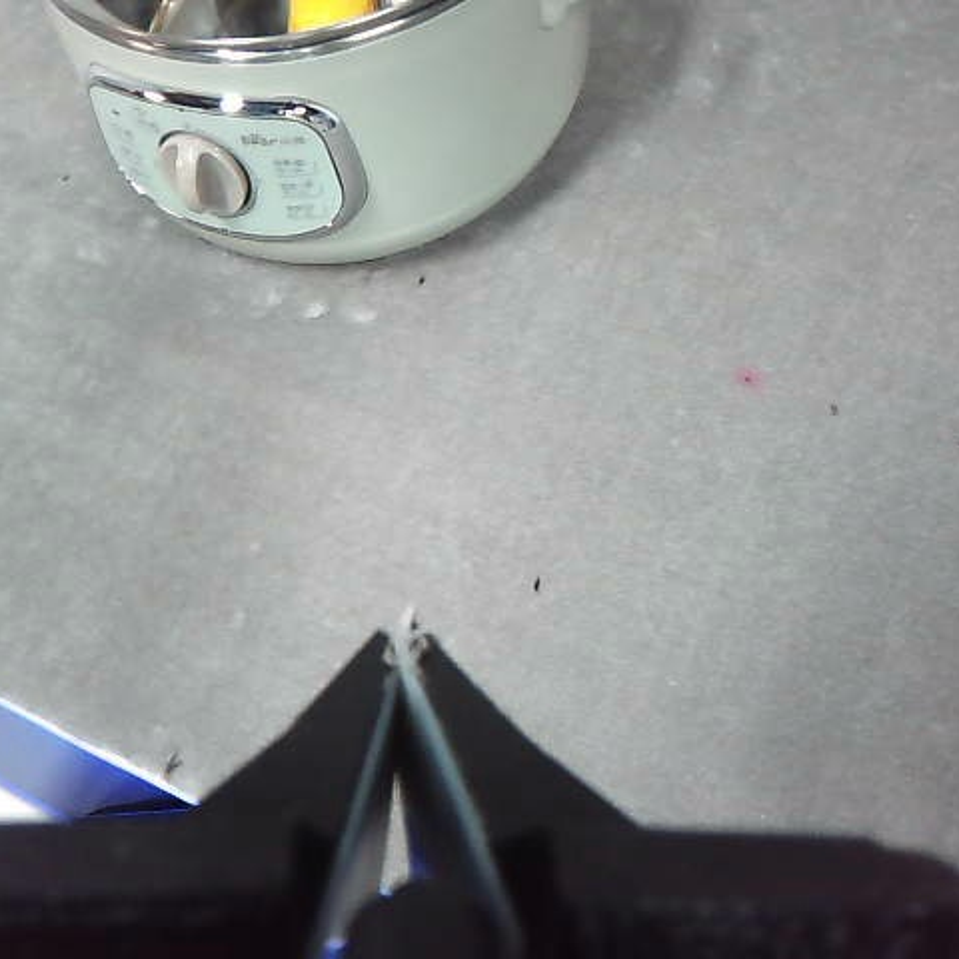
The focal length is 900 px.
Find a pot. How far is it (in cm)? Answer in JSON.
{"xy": [356, 120], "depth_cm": 35.1}
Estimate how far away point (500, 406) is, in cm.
40.5
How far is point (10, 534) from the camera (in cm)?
40.7
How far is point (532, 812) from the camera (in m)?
0.081
